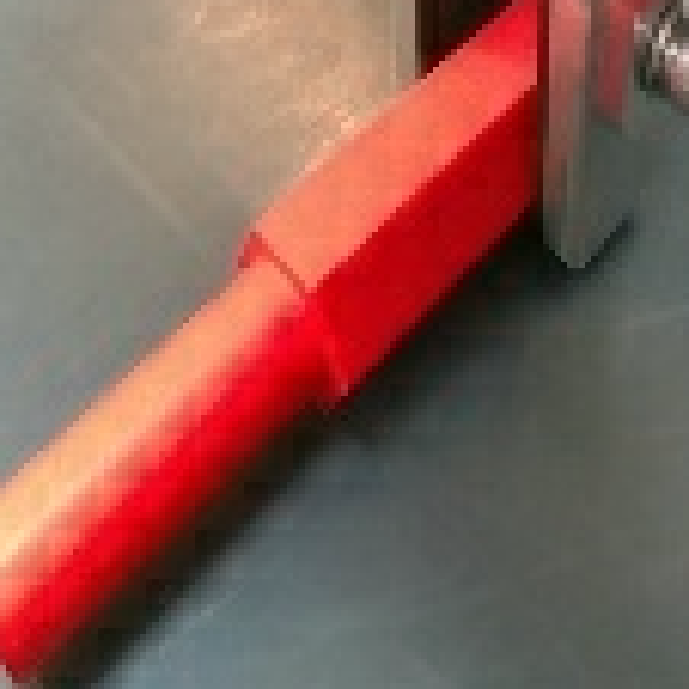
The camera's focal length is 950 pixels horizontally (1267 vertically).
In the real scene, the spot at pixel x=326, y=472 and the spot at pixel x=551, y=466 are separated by 3 centimeters, point to point.
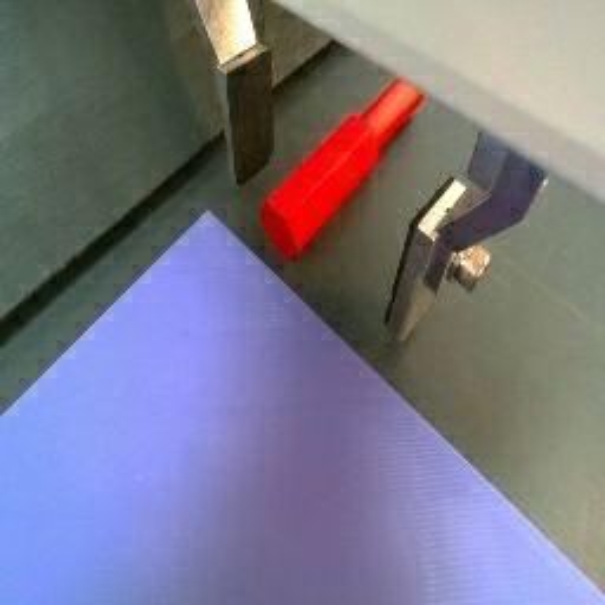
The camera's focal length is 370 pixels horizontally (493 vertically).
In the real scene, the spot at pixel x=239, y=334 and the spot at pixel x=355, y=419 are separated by 3 centimeters, point to point.
